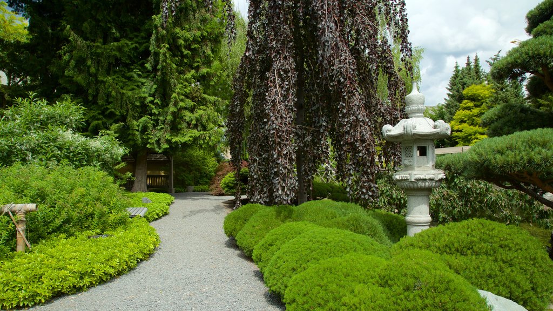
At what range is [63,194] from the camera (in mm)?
3867

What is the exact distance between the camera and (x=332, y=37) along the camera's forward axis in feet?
13.2

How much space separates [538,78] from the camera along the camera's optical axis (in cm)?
556

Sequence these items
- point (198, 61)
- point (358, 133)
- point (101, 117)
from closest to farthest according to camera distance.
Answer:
point (358, 133), point (101, 117), point (198, 61)

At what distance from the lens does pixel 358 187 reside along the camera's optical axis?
409 centimetres

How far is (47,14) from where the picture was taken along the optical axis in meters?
9.88

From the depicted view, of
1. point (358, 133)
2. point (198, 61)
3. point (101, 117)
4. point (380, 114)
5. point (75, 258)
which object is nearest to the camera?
point (75, 258)

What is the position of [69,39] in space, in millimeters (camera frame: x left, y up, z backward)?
(5895, 3321, -8758)

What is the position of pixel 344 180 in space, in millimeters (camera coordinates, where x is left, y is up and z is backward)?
(-972, -360, -4402)

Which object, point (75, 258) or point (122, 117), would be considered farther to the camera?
point (122, 117)

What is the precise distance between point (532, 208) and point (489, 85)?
1720 centimetres

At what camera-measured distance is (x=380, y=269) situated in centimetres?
204

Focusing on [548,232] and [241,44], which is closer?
[548,232]

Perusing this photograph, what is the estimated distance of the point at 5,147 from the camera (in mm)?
5098

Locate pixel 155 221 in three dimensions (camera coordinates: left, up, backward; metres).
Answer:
(2.68, -1.47, -6.81)

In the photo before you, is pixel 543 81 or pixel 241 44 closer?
pixel 543 81

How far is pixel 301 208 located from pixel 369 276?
2115 mm

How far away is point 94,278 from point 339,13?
4.54 m

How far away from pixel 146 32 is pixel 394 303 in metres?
11.1

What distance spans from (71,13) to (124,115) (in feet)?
11.1

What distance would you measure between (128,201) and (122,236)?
96 cm

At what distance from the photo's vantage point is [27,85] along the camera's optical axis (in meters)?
9.80

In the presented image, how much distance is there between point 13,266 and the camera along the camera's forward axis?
2.87 meters
